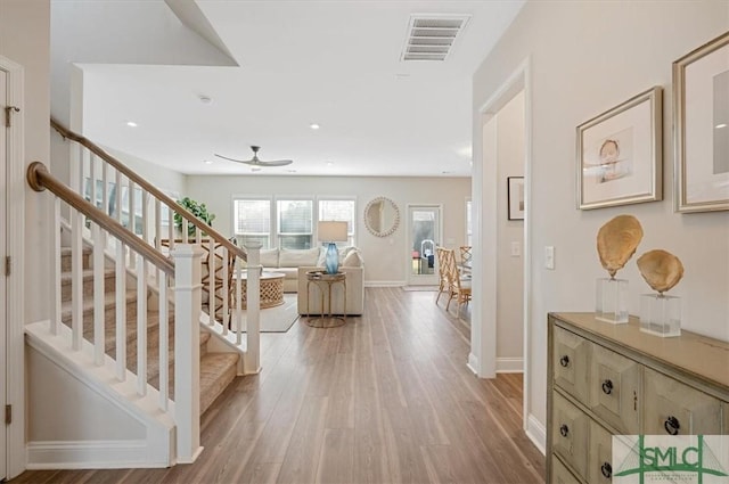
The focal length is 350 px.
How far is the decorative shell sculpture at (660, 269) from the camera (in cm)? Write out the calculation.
Endpoints: (646, 251), (673, 287)
Actual size ≈ 13.8 cm
Size in pixels = √((673 - 646)² + (287 - 251)²) = 45 px
Distance = focal length · actual size / size in pixels = 350 · 13.8 / 45 = 107.3 cm
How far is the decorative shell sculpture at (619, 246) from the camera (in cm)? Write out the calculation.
Endpoints: (636, 217), (599, 262)
Actual size ≈ 20.6 cm
Size in pixels = √((636 - 599)² + (262 - 217)²) = 58 px
Distance = focal length · actual size / size in pixels = 350 · 20.6 / 58 = 124.3 cm
